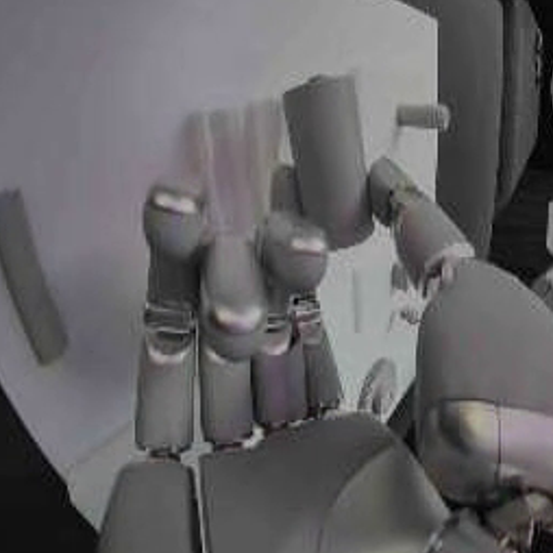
need distance the spot at (231, 218) to the spot at (392, 127)
I need it in cm. Answer in a sentence. Answer: Measured in 3D, the distance from the spot at (231, 218) to the spot at (392, 127) is 15.1 centimetres.
How far from the spot at (173, 53) is the spot at (181, 99), in cm? Answer in a sentence. Answer: Measured in 3D, the distance from the spot at (181, 99) to the spot at (173, 53) is 1.6 centimetres.
Is the spot at (392, 127) in excess of 14 centimetres from the lens? Answer: Yep.
How long would a straight line from the spot at (456, 149) to the spot at (471, 203) be, in cm? Answer in a sentence. Answer: The actual distance between the spot at (456, 149) and the spot at (471, 203) is close to 12.7 centimetres.
